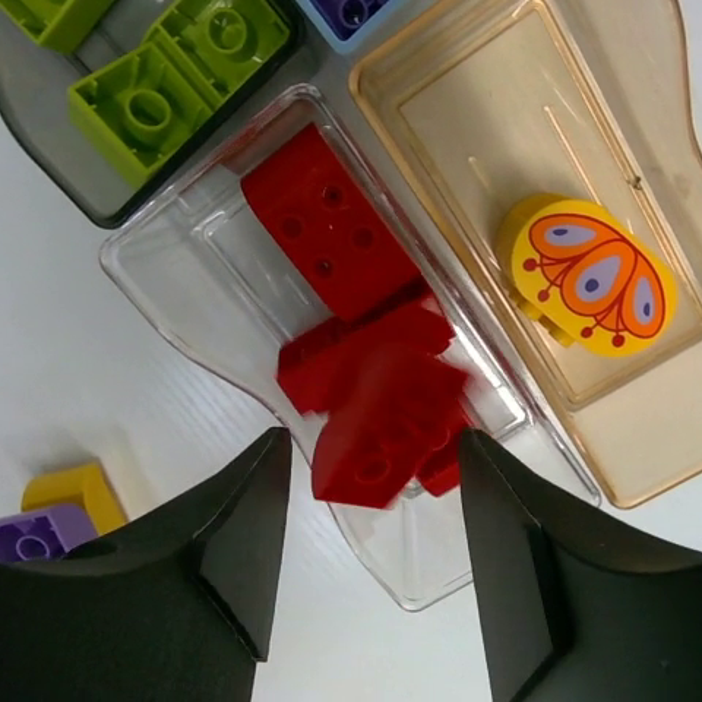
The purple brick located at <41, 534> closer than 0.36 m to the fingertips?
Yes
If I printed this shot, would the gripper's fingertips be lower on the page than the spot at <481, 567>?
No
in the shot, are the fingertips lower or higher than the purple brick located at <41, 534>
Higher
